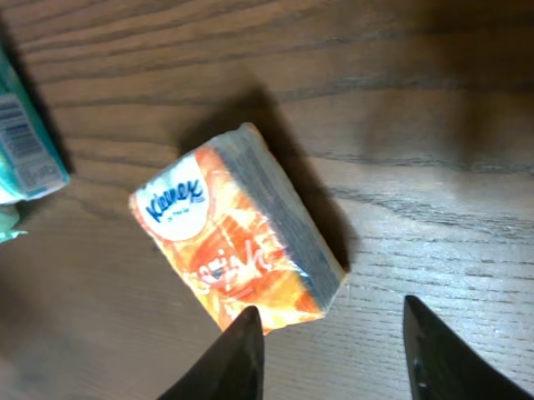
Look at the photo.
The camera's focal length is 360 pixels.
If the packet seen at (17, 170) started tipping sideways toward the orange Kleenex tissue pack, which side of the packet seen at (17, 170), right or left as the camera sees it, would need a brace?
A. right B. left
A
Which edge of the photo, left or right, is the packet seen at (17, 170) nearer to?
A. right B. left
B
